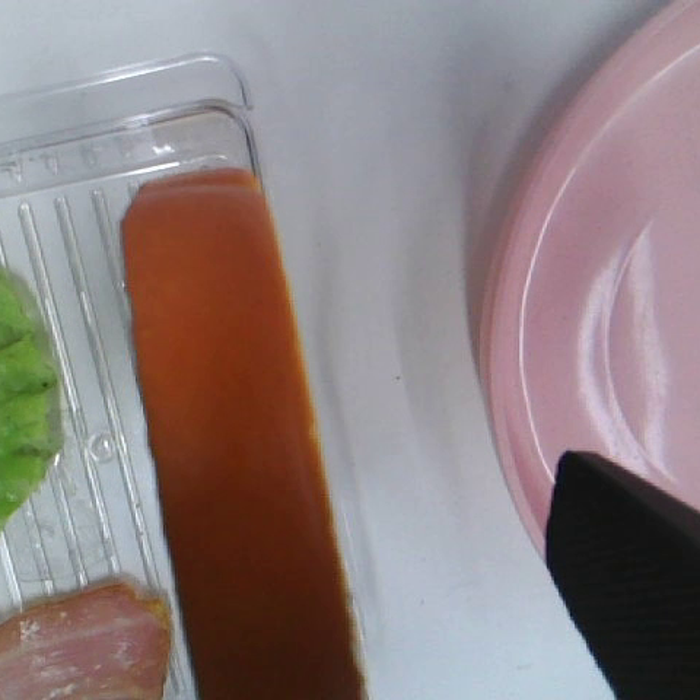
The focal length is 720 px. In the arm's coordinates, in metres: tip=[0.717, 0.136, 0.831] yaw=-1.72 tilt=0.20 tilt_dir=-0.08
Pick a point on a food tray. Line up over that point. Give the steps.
Food tray: at (31, 175)
Going straight down, the gripper lands at: (259, 507)
Offset right in the picture: about -0.067 m
Offset up in the picture: about 0.057 m
Picture right, in the arm's axes = (cos(yaw), sin(yaw)) = (cos(-1.72), sin(-1.72)) = (-0.149, -0.989)
Picture up, in the arm's axes = (-sin(yaw), cos(yaw)) = (0.989, -0.149)
Move = offset right * picture right + offset up * picture up = -0.067 * (-0.149, -0.989) + 0.057 * (0.989, -0.149) = (0.066, 0.058) m
New position = tip + move = (0.717, 0.136) + (0.066, 0.058) = (0.783, 0.194) m
Length of the move = sqrt(0.066^2 + 0.058^2) = 0.088 m
Already lined up (within 0.02 m)? 0.088 >= 0.02, so no
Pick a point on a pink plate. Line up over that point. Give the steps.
Pink plate: at (607, 328)
Going straight down, the gripper lands at: (259, 507)
Offset right in the picture: about 0.100 m
Offset up in the picture: about 0.016 m
Picture right, in the arm's axes = (cos(yaw), sin(yaw)) = (cos(-1.72), sin(-1.72)) = (-0.149, -0.989)
Picture up, in the arm's axes = (-sin(yaw), cos(yaw)) = (0.989, -0.149)
Move = offset right * picture right + offset up * picture up = 0.100 * (-0.149, -0.989) + 0.016 * (0.989, -0.149) = (0.001, -0.101) m
New position = tip + move = (0.717, 0.136) + (0.001, -0.101) = (0.718, 0.035) m
Length of the move = sqrt(0.001^2 + (-0.101)^2) = 0.101 m
Already lined up (within 0.02 m)? 0.101 >= 0.02, so no
